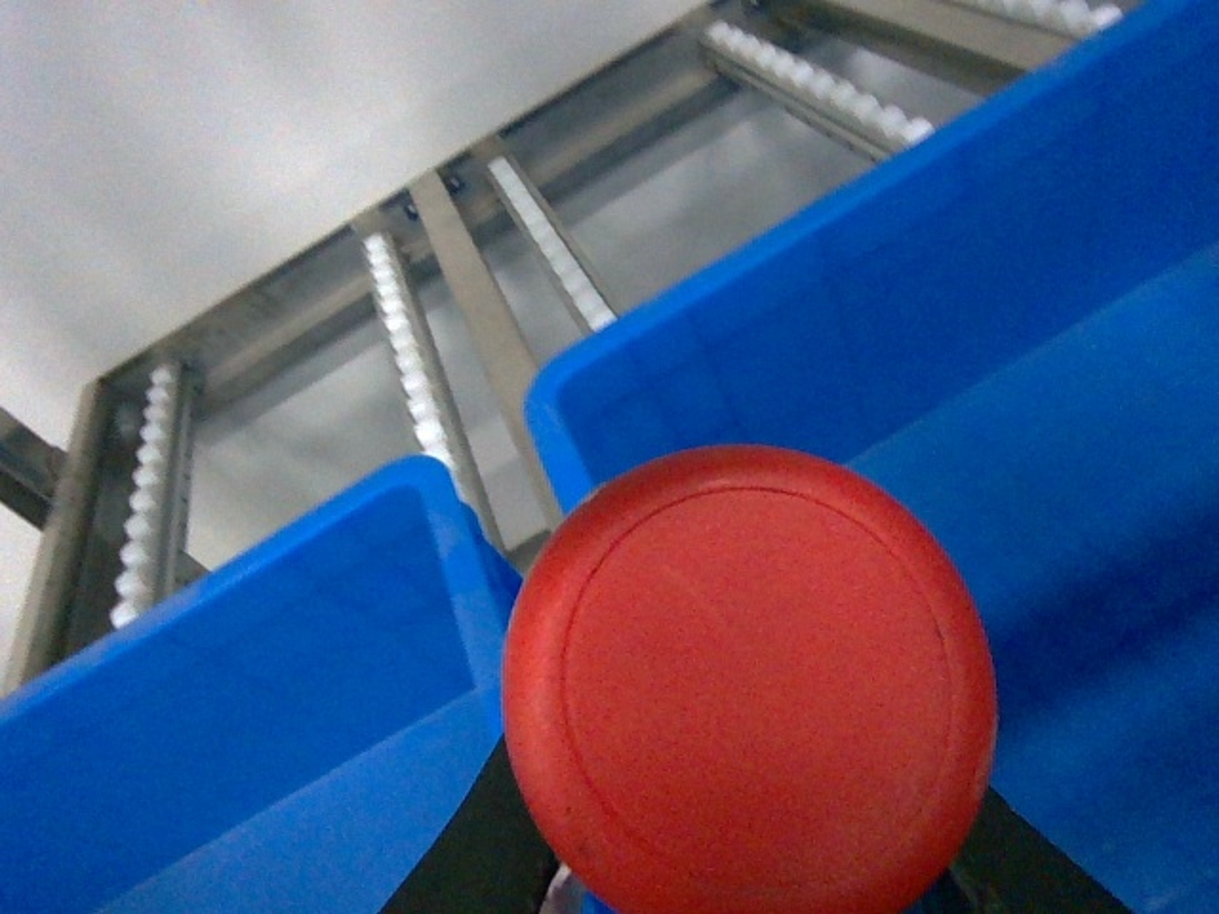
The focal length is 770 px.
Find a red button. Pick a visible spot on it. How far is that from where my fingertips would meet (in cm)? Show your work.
Where the fingertips would meet: at (687, 649), depth: about 10.0 cm
Red button: at (747, 675), depth: about 5.8 cm
Ahead = object depth - fingertip depth = 5.8 - 10.0 = -4.2 cm
Right of the fingertips: about 0.1 cm
Down from the fingertips: about -0.8 cm
Distance = sqrt(ahead^2 + right^2 + down^2) = sqrt((-4.2)^2 + 0.1^2 + (-0.8)^2) = 4.3 cm
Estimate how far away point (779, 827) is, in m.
0.06
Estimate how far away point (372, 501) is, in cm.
31.4
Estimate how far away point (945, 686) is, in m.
0.06
